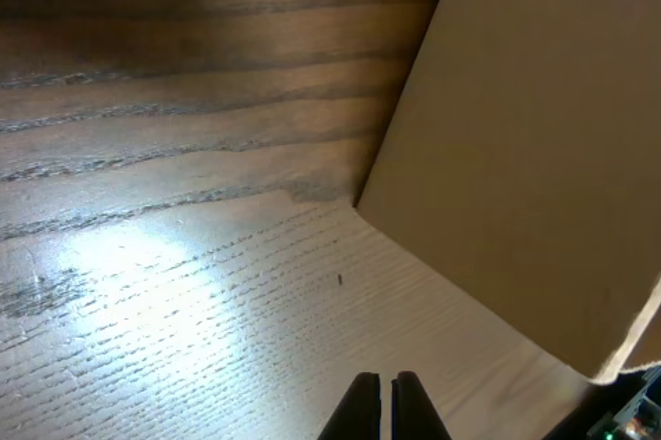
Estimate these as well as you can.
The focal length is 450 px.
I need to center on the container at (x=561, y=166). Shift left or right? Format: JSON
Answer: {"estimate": "right"}
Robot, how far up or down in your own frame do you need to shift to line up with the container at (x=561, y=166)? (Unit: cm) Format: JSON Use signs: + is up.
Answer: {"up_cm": 3.8}
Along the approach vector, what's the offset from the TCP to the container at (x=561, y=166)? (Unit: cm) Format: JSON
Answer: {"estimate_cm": 3.9}
